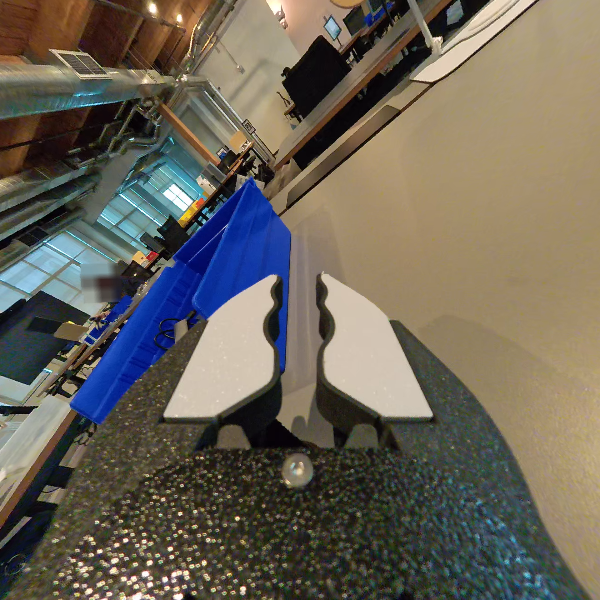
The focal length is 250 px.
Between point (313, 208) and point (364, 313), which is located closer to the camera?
point (364, 313)

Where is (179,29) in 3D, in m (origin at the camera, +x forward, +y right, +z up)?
(4.710, -2.254, 5.061)

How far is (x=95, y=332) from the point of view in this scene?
10.034 ft

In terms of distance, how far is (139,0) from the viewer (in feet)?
12.48

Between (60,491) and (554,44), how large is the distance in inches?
168.04

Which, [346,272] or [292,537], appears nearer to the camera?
[292,537]

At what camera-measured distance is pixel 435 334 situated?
150 millimetres

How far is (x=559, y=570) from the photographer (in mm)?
41

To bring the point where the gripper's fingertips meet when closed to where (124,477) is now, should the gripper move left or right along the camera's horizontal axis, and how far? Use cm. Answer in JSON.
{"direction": "left", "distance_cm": 3.6}

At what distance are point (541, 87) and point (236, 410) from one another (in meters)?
0.34

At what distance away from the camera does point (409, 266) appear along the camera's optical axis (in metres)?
0.20

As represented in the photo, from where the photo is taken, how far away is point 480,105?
0.26 meters

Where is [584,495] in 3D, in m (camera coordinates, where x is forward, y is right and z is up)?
(0.083, 0.094, -0.065)

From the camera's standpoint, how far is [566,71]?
207 millimetres

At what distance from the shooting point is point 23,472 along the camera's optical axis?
101.6 cm

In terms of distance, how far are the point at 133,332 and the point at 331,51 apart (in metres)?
3.41

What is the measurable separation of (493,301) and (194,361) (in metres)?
0.15

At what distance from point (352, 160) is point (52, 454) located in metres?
1.59

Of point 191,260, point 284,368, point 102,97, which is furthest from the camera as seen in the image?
point 102,97

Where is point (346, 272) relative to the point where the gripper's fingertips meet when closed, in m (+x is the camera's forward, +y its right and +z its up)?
(0.105, 0.046, 0.017)

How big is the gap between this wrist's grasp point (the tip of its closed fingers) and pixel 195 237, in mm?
355

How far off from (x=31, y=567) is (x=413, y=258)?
8.71 inches

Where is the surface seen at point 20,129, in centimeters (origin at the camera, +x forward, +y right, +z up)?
(371.5, -412.1, 251.1)

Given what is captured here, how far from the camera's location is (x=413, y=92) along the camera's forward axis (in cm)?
42.7

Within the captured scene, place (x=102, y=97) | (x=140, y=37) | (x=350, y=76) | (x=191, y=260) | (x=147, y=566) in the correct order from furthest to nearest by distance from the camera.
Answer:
(x=140, y=37), (x=102, y=97), (x=350, y=76), (x=191, y=260), (x=147, y=566)

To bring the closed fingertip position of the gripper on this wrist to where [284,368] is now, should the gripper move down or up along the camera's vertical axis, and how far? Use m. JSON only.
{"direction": "down", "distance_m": 0.070}

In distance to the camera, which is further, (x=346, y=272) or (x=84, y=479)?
(x=346, y=272)
